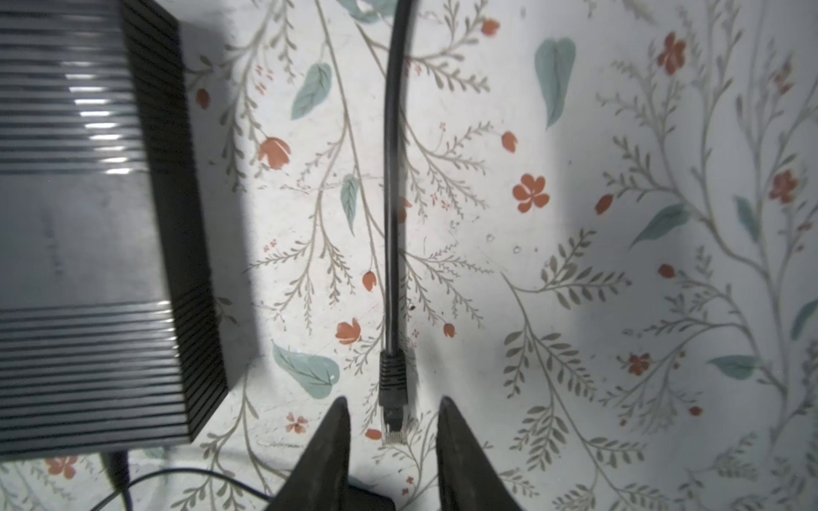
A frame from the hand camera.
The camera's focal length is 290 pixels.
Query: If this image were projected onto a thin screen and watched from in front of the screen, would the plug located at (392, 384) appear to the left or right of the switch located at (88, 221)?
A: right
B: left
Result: A
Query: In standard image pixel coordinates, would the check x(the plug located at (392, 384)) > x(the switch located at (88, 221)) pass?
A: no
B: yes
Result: B
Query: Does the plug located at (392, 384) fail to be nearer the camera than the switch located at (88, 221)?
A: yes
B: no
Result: A
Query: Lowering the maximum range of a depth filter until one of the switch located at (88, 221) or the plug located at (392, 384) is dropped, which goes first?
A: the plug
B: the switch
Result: A
